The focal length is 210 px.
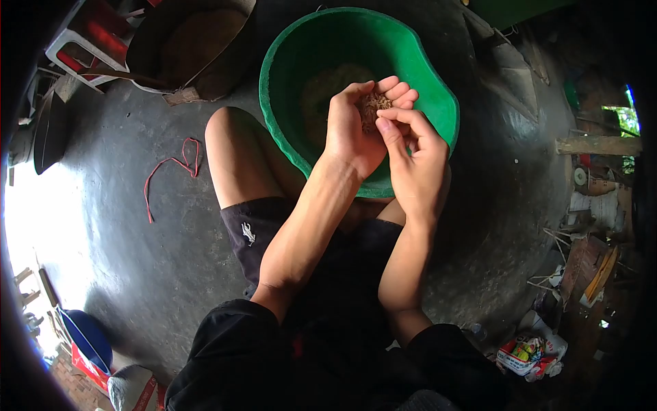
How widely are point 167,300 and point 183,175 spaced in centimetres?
46.4

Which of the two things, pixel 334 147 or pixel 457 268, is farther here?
pixel 457 268

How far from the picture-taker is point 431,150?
190mm

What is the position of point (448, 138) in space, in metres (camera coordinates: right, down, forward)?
(0.290, -0.158, 0.424)

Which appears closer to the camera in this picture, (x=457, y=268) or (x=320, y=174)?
(x=320, y=174)

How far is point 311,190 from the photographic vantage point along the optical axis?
246 mm

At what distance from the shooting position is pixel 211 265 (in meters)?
0.558

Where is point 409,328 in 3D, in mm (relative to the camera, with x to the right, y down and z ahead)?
(132, 197, 274)

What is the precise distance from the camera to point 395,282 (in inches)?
11.80

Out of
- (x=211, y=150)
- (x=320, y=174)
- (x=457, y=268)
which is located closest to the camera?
(x=320, y=174)

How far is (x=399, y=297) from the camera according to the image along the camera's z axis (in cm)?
30.4

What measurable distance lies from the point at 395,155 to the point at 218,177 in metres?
0.318

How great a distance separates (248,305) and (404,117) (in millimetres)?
294

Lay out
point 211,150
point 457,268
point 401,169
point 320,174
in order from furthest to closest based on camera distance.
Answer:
point 457,268
point 211,150
point 320,174
point 401,169

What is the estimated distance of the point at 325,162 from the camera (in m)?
0.226

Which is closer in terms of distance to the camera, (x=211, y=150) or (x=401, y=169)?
(x=401, y=169)

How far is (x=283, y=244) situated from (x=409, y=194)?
0.177m

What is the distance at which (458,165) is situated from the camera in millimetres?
696

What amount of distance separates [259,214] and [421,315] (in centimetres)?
34.3

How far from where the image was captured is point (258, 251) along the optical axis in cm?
36.8

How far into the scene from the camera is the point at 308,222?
0.846ft

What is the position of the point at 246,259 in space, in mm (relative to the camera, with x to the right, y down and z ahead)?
(-152, 104, 370)

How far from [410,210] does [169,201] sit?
2.084ft
